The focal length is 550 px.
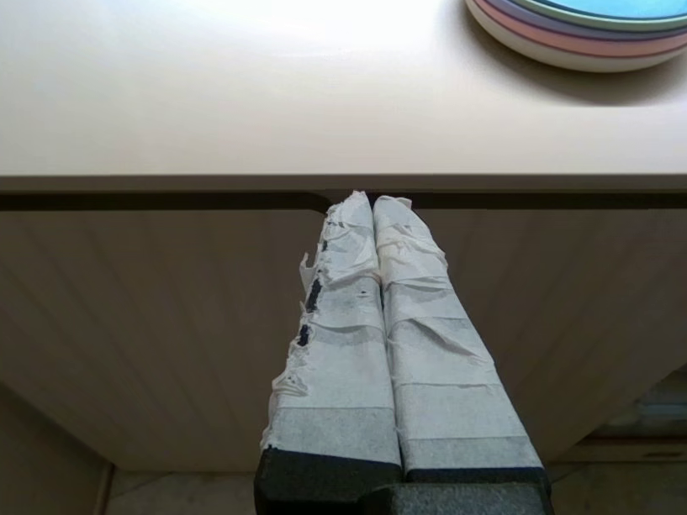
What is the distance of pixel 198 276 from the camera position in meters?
0.45

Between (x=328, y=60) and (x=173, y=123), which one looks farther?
(x=328, y=60)

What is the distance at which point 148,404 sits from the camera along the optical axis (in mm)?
735

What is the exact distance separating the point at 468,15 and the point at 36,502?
0.92 metres

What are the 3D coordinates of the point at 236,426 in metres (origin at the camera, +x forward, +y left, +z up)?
(0.813, 0.159, -0.250)

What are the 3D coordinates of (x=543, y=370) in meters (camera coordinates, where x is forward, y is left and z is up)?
(0.645, -0.232, -0.130)

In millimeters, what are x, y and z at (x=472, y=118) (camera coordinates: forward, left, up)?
(383, -89, 97)

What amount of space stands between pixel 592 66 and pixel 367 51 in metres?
0.16

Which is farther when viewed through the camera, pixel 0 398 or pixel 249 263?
pixel 0 398

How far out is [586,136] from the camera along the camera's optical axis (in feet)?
1.23

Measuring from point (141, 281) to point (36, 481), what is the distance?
59.8cm

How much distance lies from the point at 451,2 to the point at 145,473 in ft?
3.42

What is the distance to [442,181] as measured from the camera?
0.36 metres

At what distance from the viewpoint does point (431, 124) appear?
1.242 ft

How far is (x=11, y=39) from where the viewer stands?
0.42 metres

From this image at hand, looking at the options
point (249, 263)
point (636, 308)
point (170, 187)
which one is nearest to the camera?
point (170, 187)

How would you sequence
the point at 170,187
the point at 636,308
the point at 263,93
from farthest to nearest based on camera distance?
the point at 636,308 > the point at 263,93 > the point at 170,187

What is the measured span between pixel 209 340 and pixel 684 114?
45.5 cm

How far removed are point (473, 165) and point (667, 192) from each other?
0.494ft

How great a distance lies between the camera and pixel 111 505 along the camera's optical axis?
1074mm

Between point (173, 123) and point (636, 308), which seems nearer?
point (173, 123)

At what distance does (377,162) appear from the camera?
358 mm

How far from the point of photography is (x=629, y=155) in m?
0.37
